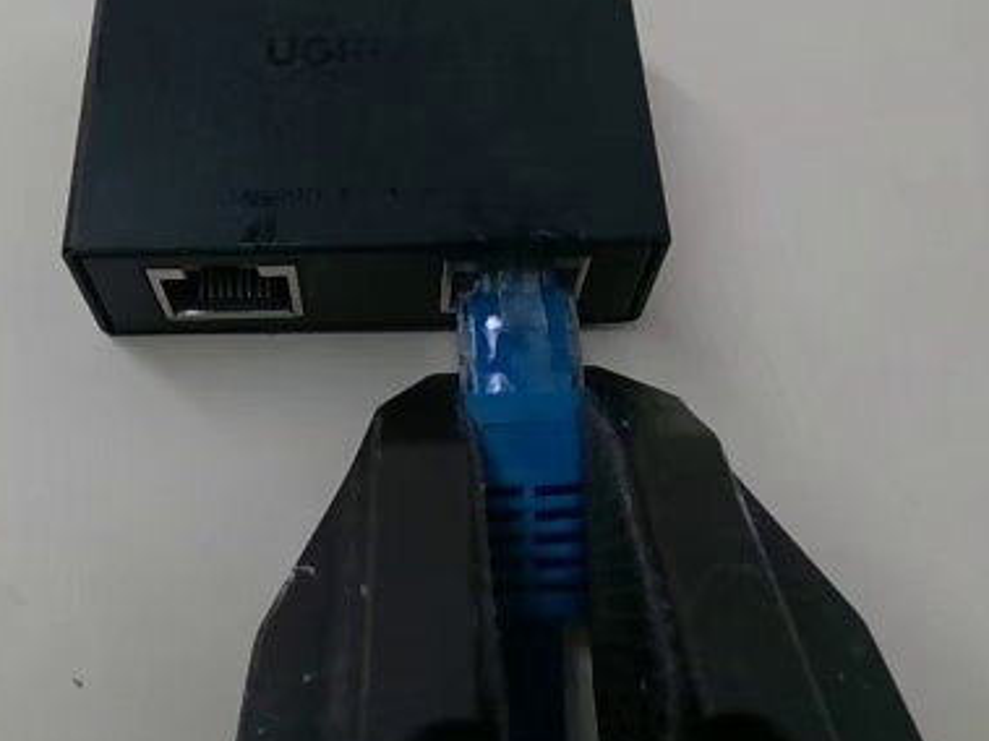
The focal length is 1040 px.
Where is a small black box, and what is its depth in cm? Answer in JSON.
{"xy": [358, 103], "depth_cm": 9.5}
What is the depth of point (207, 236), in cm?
9.7
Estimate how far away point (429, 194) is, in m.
0.095
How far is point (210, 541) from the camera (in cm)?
10.4
